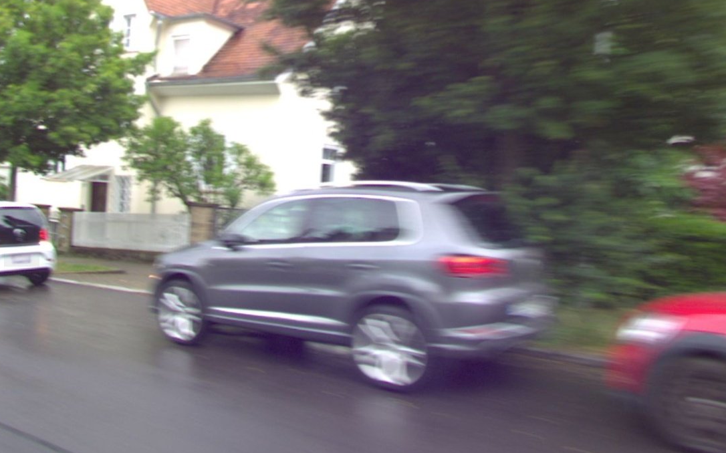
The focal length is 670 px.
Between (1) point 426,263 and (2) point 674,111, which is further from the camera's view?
(2) point 674,111

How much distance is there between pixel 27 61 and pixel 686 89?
1218cm

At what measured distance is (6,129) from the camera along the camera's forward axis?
13276 mm

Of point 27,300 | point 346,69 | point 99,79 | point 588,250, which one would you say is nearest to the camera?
point 588,250

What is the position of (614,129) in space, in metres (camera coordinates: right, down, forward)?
(2.98, -1.14, 8.24)

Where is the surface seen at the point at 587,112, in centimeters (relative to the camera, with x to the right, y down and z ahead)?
(228, -114, 699)

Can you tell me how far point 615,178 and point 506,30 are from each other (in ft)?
7.12

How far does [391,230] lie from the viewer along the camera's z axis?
551cm

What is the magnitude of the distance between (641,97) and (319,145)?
13.7 metres

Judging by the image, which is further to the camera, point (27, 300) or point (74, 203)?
point (74, 203)

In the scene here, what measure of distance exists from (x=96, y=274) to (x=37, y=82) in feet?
13.9

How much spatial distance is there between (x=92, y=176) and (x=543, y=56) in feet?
58.9

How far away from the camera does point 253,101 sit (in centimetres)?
1900

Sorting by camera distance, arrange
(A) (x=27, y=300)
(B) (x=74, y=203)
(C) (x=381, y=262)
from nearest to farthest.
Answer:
(C) (x=381, y=262) → (A) (x=27, y=300) → (B) (x=74, y=203)

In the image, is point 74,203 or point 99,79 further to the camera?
point 74,203

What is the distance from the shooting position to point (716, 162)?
11.9m

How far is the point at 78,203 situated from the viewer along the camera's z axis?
2304 centimetres

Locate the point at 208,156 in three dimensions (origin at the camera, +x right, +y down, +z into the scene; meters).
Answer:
(-4.00, -1.77, 16.86)

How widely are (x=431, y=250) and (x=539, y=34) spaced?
106 inches

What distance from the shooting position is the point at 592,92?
6972 millimetres

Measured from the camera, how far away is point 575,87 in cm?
715

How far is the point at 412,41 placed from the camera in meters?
8.29

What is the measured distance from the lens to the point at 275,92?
18.4 metres
